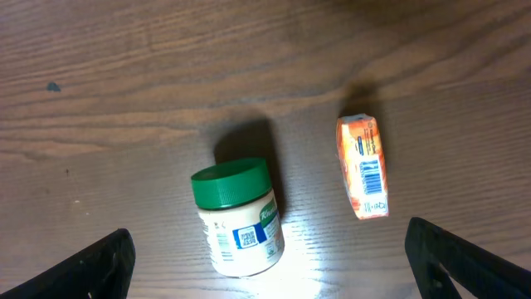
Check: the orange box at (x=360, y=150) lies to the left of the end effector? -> No
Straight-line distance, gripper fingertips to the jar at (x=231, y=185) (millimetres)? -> ~109 millimetres
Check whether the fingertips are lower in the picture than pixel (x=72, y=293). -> No
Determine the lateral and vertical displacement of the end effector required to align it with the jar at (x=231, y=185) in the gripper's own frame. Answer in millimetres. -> 24 millimetres to the left and 38 millimetres down
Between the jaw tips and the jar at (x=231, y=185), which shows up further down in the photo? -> The jaw tips
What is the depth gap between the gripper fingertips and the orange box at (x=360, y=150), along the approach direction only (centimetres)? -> ~10.3 centimetres
